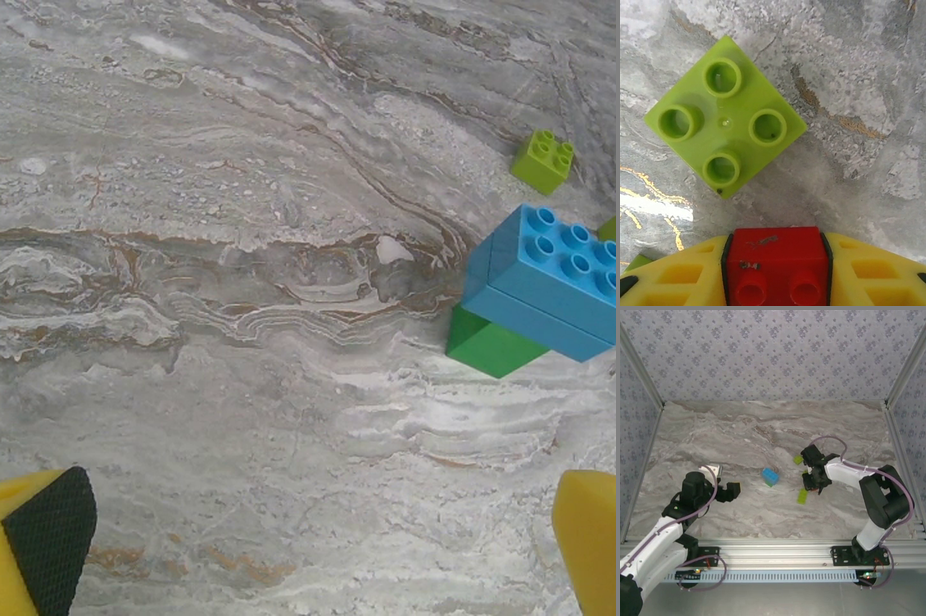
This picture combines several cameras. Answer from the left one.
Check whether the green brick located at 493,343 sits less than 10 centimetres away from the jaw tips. No.
